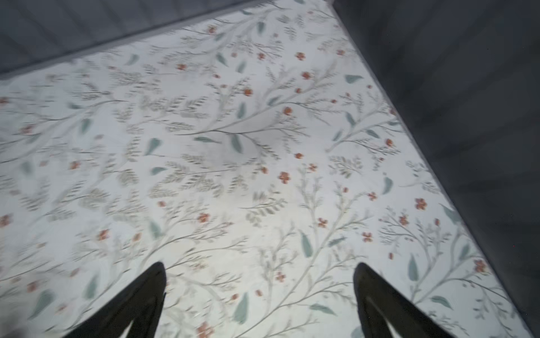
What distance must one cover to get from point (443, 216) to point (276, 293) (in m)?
0.255

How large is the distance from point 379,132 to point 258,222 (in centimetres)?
23.2

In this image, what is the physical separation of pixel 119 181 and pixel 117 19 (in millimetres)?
289

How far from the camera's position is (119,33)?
369mm

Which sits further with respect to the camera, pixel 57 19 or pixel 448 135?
pixel 57 19

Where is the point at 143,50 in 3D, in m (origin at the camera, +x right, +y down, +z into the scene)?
(-0.214, -0.196, 0.346)

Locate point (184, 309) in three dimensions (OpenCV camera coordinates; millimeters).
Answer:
(-96, 170, 238)

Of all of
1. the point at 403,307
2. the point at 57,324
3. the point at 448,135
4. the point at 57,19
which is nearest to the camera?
the point at 403,307

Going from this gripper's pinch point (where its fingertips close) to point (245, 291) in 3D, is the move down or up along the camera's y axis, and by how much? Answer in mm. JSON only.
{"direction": "down", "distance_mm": 102}

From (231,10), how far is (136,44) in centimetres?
19.0

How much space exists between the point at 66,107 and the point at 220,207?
1.002 ft

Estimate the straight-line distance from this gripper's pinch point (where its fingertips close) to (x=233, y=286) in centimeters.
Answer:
18.2

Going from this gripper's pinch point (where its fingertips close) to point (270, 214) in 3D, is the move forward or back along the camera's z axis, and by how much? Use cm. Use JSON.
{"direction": "forward", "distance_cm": 17.5}

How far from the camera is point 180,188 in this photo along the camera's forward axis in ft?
0.916

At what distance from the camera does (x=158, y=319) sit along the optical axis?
8.4 cm

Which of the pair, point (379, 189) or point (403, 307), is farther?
point (379, 189)

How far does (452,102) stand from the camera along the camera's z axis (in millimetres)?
272

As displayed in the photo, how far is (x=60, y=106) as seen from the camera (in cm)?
31.6

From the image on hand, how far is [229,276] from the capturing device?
0.814 ft

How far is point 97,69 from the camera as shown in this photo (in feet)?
1.101

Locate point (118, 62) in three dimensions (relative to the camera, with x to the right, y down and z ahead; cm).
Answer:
(-25.3, -17.1, 33.9)

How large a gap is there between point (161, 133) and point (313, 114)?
0.247m

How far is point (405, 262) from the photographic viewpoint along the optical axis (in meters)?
0.252

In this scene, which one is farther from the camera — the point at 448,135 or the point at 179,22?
the point at 179,22

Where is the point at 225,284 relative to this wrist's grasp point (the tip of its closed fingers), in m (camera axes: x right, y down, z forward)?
(-0.043, 0.094, 0.151)

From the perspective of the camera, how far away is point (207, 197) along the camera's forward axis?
27.6 cm

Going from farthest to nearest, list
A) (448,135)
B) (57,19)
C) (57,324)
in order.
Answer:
(57,19) > (448,135) > (57,324)
